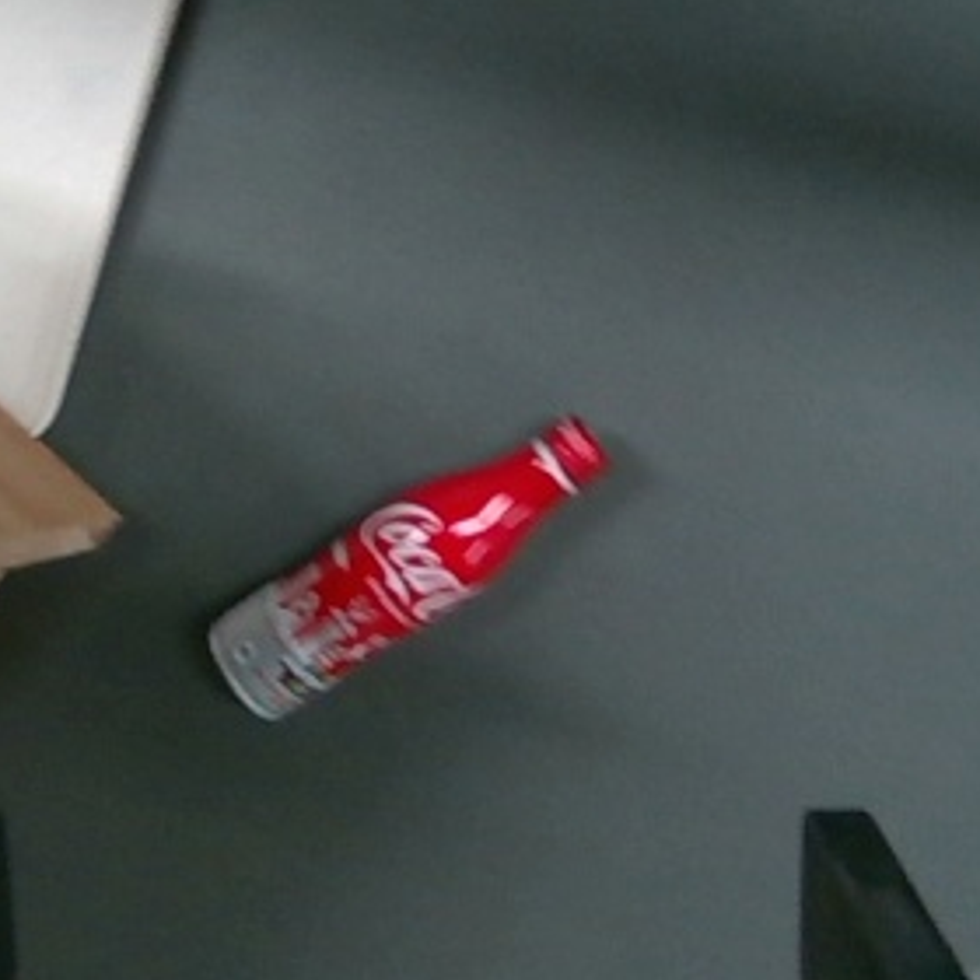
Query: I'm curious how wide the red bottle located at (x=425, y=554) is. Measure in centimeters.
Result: 5.1 centimeters
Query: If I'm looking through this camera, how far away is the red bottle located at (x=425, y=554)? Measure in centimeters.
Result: 56.8 centimeters
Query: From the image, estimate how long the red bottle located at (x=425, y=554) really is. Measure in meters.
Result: 0.186 meters
